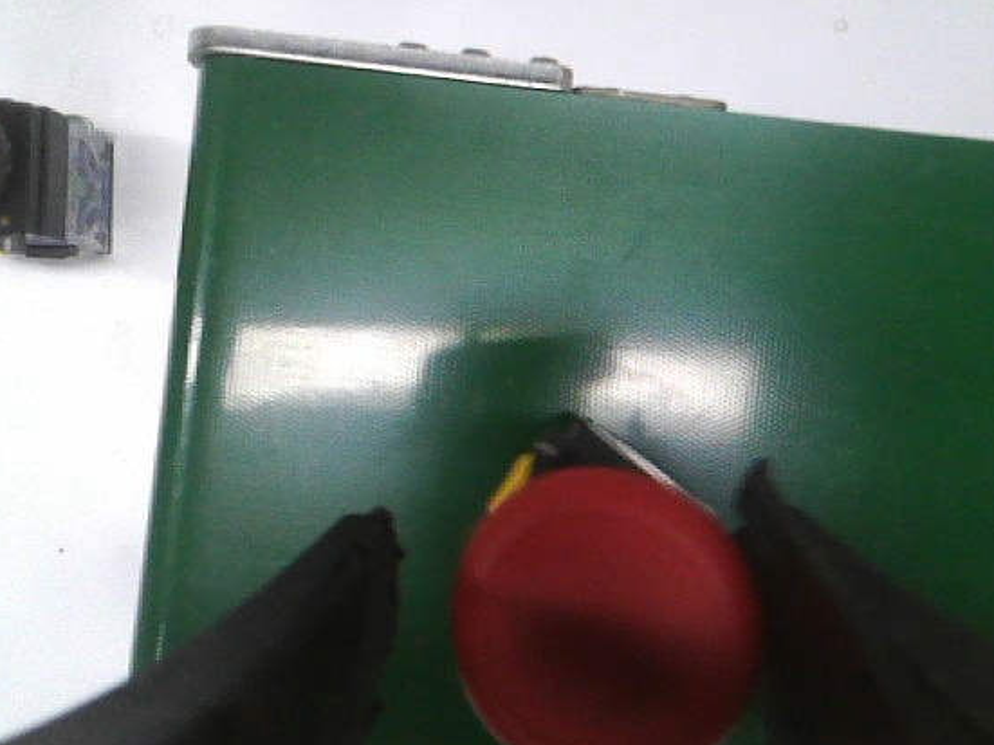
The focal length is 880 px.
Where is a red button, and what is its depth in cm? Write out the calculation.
Location: (608, 646)
Endpoints: (455, 627), (760, 627)
Span in the image = 760 - 455 = 305 px
Actual span ≈ 3.8 cm
Depth = focal length · actual span / span in the image = 880 · 3.8 / 305 = 11.0 cm
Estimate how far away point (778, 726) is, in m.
0.112
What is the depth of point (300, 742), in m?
0.091
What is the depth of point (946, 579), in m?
0.184
